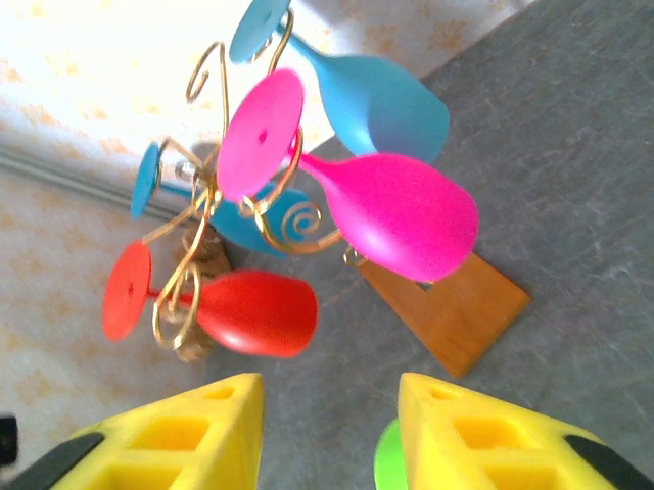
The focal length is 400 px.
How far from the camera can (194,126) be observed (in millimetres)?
718

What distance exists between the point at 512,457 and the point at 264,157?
0.575 feet

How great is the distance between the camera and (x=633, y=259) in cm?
36.7

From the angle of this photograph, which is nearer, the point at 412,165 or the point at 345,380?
the point at 412,165

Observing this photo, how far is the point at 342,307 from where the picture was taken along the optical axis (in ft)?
1.995

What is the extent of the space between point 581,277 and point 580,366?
0.283 ft

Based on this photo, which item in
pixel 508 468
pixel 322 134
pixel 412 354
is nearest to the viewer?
pixel 508 468

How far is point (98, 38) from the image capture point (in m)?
0.553

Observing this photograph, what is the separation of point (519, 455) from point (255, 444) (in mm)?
54

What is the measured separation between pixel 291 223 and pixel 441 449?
0.331 meters

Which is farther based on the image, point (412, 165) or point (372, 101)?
point (372, 101)

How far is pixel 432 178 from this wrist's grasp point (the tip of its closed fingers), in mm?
211

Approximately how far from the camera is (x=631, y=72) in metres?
0.413

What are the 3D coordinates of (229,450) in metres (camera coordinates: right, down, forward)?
(-0.017, 0.035, 0.066)

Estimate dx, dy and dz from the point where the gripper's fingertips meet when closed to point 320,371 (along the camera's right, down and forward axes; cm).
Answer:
(-1.7, 16.1, 51.1)

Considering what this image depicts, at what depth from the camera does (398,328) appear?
0.528 meters

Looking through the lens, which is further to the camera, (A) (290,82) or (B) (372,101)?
(B) (372,101)

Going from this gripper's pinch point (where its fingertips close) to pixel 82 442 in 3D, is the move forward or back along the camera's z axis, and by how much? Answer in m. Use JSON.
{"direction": "back", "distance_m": 0.031}

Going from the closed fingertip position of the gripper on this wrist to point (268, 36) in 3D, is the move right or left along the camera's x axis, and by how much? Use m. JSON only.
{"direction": "left", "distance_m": 0.039}

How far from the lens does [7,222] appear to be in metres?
0.732

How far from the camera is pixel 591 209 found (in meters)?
0.403

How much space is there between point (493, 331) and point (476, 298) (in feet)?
0.130

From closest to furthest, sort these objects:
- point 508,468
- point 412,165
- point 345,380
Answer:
point 508,468, point 412,165, point 345,380

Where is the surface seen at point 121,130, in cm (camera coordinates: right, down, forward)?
(-38.1, -20.2, 71.9)

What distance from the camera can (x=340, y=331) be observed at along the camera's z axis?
0.596 meters

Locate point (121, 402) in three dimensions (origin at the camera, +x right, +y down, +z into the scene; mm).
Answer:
(-409, 314, 771)

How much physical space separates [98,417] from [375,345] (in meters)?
0.562
